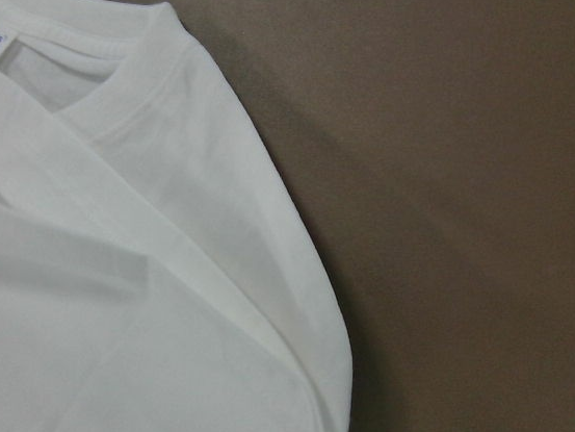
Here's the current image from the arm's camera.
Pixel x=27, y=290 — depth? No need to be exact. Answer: approx. 0.23 metres
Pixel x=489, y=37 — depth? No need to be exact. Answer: approx. 0.19 metres
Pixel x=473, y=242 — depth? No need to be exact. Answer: approx. 0.19 metres
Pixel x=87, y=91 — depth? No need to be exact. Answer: approx. 0.22 metres
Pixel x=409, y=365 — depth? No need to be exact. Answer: approx. 0.19 metres
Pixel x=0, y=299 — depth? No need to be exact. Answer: approx. 0.23 metres
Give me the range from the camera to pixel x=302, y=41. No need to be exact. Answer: approx. 0.21 metres
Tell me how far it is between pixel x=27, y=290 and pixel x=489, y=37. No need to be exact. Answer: approx. 0.23 metres
